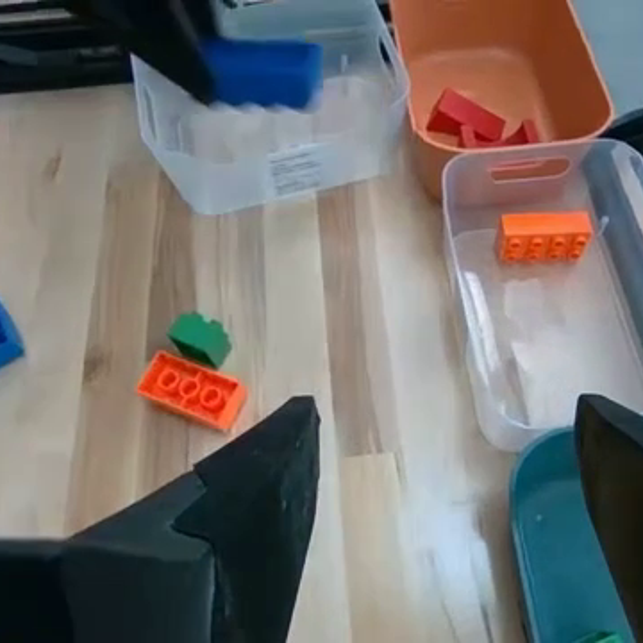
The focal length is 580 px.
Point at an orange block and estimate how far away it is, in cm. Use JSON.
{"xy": [184, 386], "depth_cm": 38.7}
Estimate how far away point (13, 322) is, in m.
0.429
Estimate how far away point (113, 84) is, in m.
0.541
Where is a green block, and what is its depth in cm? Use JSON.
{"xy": [199, 338], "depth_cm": 39.3}
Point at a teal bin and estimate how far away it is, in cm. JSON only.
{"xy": [572, 606], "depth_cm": 34.2}
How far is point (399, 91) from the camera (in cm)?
46.7
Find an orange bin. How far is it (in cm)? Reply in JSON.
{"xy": [501, 50], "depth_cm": 54.7}
